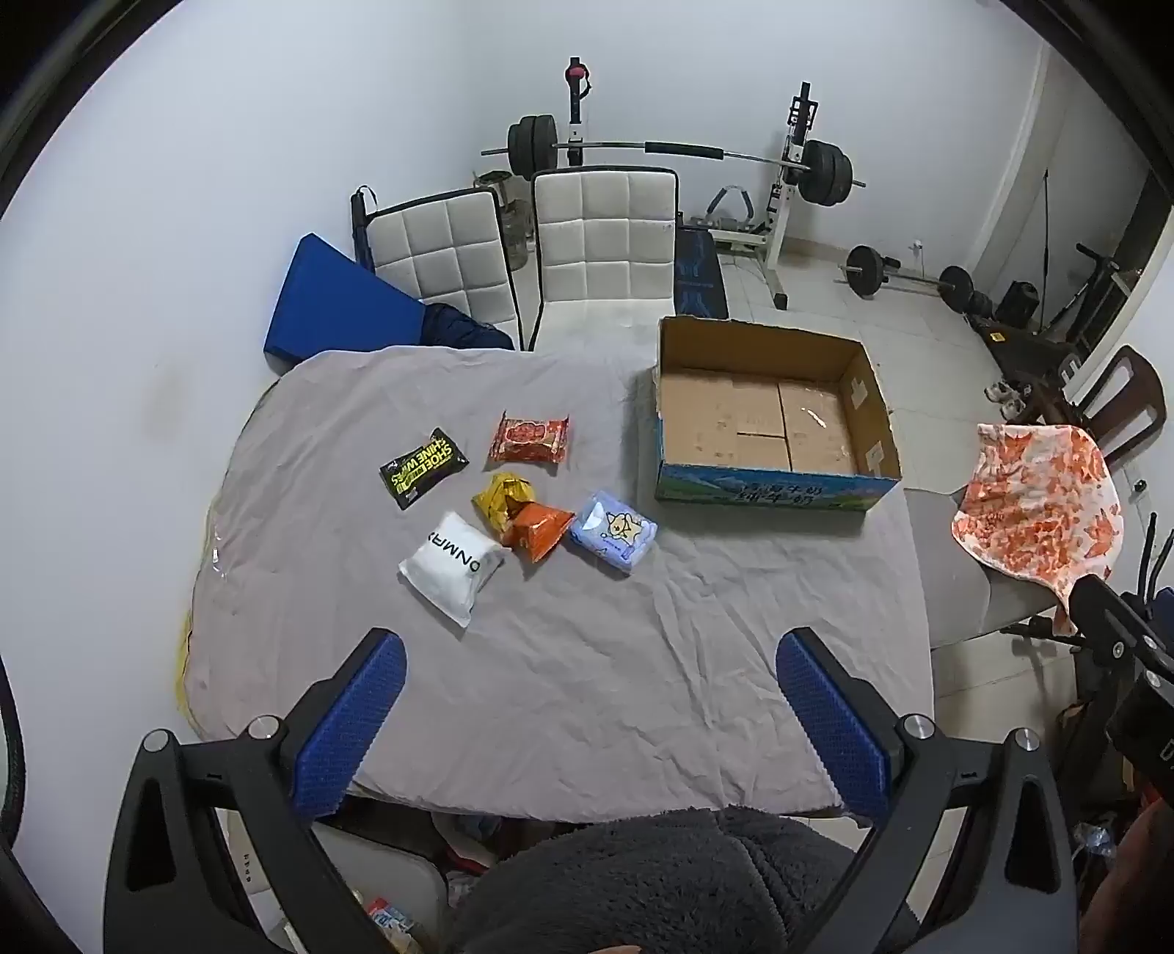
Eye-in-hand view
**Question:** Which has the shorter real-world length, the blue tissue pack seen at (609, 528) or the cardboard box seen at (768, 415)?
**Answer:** The blue tissue pack.

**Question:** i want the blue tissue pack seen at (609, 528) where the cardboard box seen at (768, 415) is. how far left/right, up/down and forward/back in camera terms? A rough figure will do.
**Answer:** Right by 248 mm / up by 161 mm / forward by 99 mm.

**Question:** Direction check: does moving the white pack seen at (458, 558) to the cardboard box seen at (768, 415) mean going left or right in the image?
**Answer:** Right.

